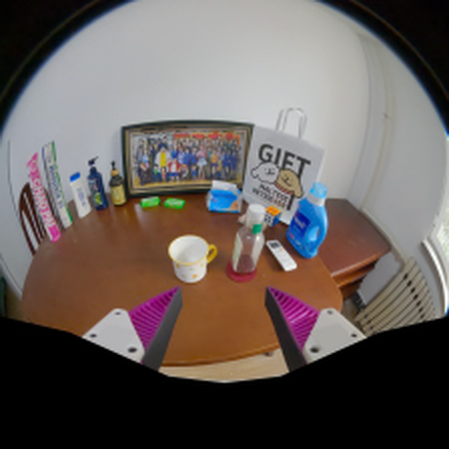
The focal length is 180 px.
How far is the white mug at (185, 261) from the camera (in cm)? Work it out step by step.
Real span ≈ 11.5 cm
Edges: (178, 275), (200, 237)
Span in pixels = √((200 - 178)² + (275 - 237)²) = 44 px
Depth = focal length × real span / span in pixels = 180 × 11.5 / 44 = 47.0 cm
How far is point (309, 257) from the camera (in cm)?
54.6
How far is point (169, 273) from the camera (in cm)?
45.5
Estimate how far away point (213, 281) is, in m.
0.455
